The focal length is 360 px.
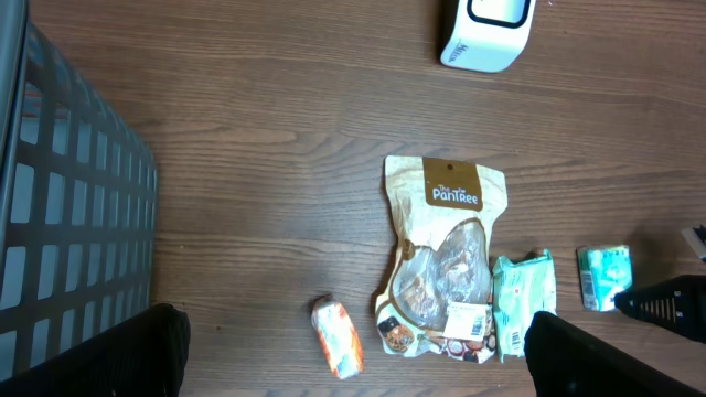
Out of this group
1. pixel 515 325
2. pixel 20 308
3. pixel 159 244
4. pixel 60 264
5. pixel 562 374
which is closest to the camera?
pixel 562 374

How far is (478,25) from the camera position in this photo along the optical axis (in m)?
0.394

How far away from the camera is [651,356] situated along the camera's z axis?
0.455m

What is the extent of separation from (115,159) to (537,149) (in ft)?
1.505

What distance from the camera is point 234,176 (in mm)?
401

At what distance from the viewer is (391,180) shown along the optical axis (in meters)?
0.413

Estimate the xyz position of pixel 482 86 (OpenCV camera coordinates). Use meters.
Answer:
(0.165, -0.145, 0.458)

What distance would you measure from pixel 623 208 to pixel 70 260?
1.916 ft

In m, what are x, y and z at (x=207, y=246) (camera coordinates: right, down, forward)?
(-0.159, 0.051, 0.389)

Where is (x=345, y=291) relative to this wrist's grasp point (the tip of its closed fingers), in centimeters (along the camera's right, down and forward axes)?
(-0.9, 7.1, 31.1)

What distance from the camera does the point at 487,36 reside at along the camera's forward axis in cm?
39.9

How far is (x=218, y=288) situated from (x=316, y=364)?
0.135 m

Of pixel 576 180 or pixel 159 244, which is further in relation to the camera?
pixel 576 180

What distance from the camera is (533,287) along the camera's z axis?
1.343ft

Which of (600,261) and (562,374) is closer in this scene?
(562,374)

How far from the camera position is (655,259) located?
471mm

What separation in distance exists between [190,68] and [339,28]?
182 mm

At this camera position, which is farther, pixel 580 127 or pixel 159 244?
pixel 580 127

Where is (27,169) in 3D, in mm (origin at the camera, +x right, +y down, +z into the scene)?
(-141, -13, 153)

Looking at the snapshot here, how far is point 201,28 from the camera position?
1.355 ft

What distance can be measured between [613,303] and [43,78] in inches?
21.83

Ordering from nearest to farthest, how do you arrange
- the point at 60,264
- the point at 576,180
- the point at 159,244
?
1. the point at 60,264
2. the point at 159,244
3. the point at 576,180

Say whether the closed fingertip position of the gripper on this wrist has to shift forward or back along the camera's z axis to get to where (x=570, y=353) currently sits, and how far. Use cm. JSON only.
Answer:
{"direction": "back", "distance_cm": 1.8}

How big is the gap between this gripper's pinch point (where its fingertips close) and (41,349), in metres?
0.169

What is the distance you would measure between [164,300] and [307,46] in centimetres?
32.8

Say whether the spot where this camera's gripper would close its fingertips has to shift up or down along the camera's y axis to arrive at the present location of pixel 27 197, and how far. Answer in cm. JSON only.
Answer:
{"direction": "up", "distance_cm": 3.4}

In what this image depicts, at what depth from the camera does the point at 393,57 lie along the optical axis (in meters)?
0.444
